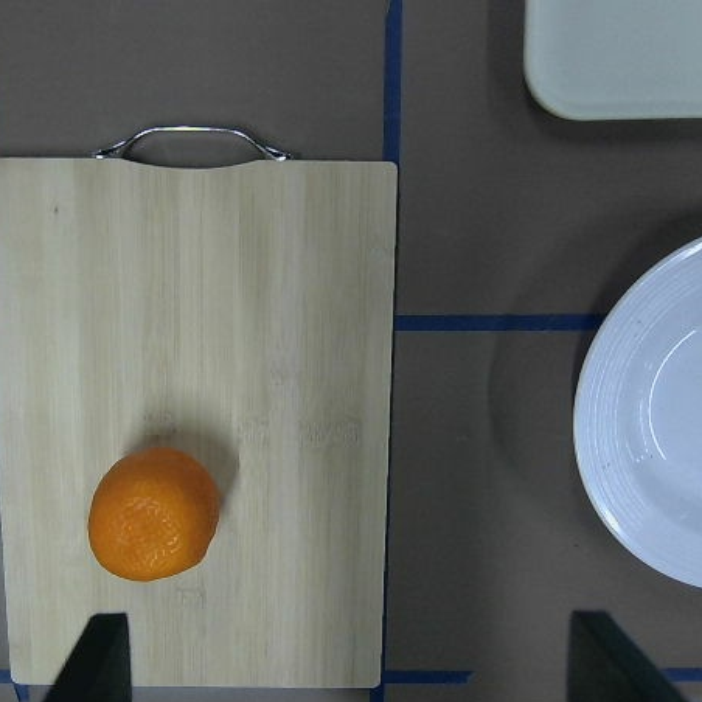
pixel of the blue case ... Not found.
